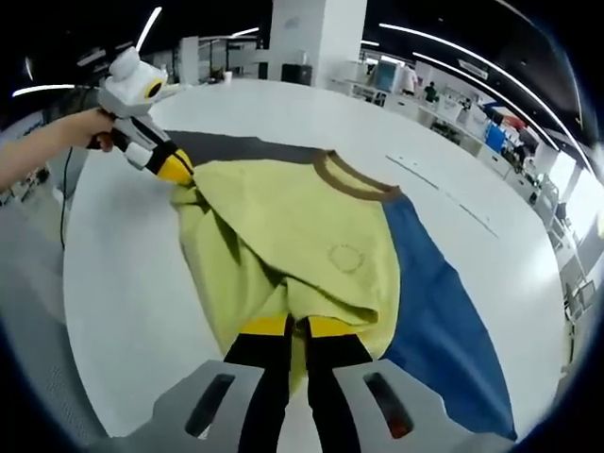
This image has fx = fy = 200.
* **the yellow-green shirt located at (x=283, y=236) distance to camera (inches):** 7.2
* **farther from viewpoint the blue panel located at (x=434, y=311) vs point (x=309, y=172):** point (x=309, y=172)
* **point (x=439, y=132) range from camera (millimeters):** 3220
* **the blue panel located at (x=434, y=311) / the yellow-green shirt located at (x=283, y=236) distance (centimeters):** 16.2
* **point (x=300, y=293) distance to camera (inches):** 5.3
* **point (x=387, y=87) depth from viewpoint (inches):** 63.2
